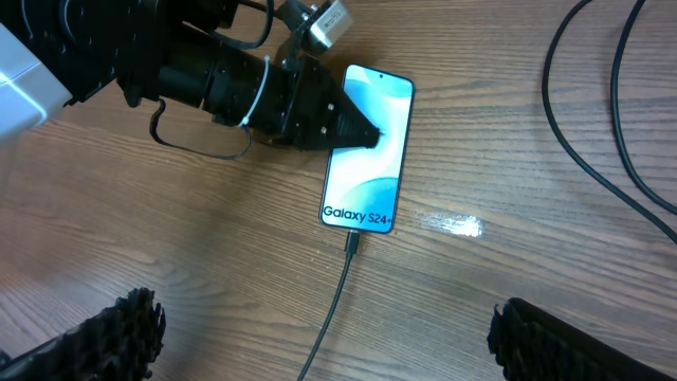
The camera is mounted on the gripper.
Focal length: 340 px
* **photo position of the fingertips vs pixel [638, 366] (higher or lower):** Higher
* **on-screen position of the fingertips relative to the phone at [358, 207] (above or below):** Below
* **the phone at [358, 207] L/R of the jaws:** Right
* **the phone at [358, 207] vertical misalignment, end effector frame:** Down by 8.7 cm
